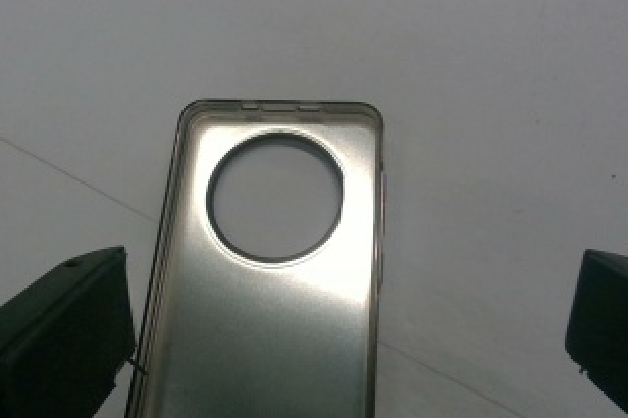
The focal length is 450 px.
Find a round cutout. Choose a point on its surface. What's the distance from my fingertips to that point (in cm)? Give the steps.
Where the fingertips would meet: pixel (342, 266), depth ≈ 11.2 cm
Round cutout: pixel (276, 198), depth ≈ 17.4 cm
Ahead = object depth − fingertip depth = 17.4 − 11.2 = 6.2 cm
Right of the fingertips ≈ -2.1 cm
Down from the fingertips ≈ -2.3 cm
Distance = √(ahead² + right² + down²) = √(6.2² + (-2.1)² + (-2.3)²) = 6.9 cm
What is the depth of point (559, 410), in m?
0.143
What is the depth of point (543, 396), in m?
0.145
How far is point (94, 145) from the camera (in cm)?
18.8
